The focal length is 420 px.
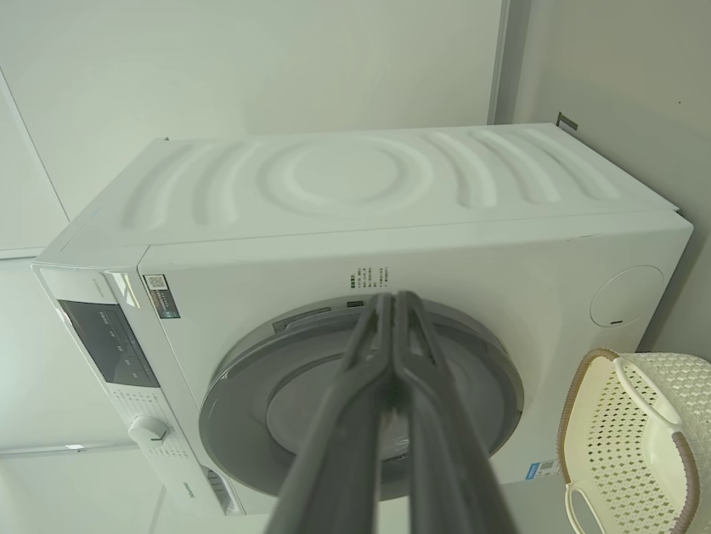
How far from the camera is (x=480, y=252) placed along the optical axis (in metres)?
0.48

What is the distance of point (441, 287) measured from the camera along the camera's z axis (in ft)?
1.67

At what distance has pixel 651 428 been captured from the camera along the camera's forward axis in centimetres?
61.5

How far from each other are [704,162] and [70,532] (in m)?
1.81

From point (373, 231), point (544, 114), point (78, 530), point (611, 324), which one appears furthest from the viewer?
point (78, 530)

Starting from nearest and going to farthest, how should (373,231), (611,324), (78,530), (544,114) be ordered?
(373,231)
(611,324)
(544,114)
(78,530)

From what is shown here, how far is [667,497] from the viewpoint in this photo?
0.58 meters

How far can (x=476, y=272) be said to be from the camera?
49.9 centimetres

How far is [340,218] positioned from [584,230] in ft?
0.99

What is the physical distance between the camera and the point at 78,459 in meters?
1.54

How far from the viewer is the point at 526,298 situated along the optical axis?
532 mm

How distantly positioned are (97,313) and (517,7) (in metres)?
1.01

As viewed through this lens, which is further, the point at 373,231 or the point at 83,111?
the point at 83,111

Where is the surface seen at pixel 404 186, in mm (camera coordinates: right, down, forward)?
(70, -113, 582)

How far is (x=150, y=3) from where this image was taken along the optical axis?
879 millimetres

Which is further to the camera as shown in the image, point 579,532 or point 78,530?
point 78,530

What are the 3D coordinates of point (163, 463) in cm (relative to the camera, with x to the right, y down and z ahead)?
(-29.1, 30.1, 67.9)

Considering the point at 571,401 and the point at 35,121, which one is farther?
the point at 35,121

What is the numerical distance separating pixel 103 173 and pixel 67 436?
39.58 inches

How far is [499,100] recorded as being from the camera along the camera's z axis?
3.317 ft

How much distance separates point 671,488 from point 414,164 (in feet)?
2.05

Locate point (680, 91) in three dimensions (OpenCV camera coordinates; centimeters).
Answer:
(44.7, -24.1, 51.7)

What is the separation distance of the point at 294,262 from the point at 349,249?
63mm
